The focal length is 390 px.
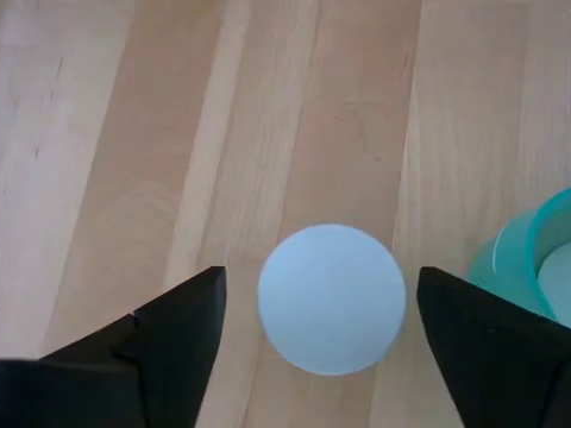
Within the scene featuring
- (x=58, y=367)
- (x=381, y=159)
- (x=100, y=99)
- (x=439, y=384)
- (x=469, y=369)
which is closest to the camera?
(x=58, y=367)

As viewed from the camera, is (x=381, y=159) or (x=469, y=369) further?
(x=381, y=159)

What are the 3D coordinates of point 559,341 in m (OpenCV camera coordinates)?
(0.045, 0.021, 0.062)

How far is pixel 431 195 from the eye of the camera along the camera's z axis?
6.45 inches

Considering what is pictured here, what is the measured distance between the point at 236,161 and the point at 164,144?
0.119ft

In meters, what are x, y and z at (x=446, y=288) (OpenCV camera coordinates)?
(0.037, 0.017, 0.088)

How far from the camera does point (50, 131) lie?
0.633 feet

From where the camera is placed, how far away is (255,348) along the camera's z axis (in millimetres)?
159

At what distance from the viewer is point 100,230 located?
17.8cm

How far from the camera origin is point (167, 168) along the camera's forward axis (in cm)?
18.1

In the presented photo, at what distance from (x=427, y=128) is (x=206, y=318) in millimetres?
137

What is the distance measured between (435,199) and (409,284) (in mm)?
38

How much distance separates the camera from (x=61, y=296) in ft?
0.570

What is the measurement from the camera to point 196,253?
0.171 m

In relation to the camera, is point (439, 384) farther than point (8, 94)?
No

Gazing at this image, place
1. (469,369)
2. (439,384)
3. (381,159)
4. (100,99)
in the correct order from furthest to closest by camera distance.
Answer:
(100,99) > (381,159) > (439,384) > (469,369)

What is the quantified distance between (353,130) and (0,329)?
0.603 feet

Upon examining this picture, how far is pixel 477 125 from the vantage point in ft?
0.551

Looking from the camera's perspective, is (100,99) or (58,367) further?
(100,99)

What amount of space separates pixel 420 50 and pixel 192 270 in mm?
145

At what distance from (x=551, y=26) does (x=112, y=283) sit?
230 millimetres

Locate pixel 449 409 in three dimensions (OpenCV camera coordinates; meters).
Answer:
(0.063, 0.076, 0.147)

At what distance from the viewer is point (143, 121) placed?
0.188m
